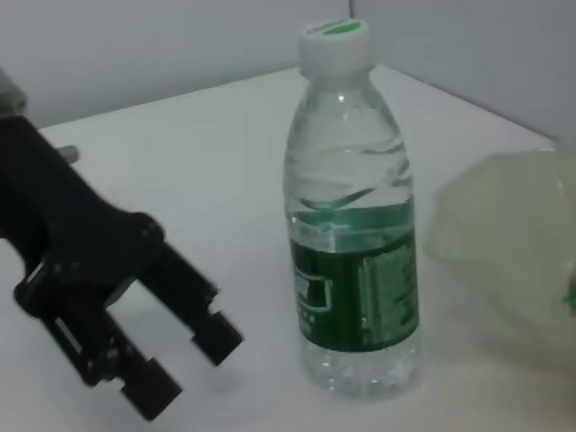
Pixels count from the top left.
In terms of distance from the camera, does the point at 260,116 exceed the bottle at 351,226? yes
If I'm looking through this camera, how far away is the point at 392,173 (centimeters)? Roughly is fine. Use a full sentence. The point at 392,173 lies at roughly 43 cm from the camera.
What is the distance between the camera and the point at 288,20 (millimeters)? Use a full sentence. Measured from the camera, the point at 288,20 is 948 mm away.
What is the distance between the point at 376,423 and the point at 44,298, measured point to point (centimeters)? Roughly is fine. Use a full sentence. The straight-line distance between the point at 376,423 and the point at 44,298 is 17 cm.
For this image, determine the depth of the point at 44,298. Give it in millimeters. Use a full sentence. From where the picture was taken, the point at 44,298 is about 388 mm away.
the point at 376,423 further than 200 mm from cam yes
